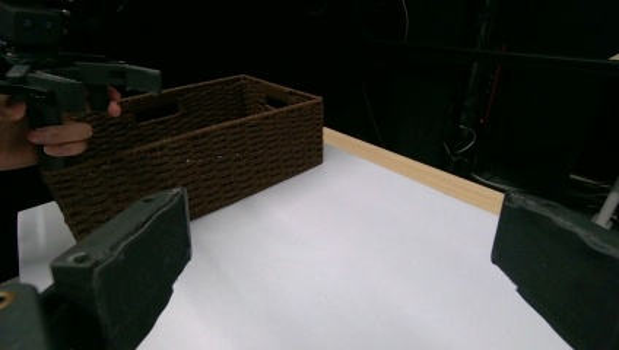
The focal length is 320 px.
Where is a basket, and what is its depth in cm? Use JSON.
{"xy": [219, 153], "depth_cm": 43.2}
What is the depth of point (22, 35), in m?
0.286
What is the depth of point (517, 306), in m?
0.300
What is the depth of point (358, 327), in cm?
29.2
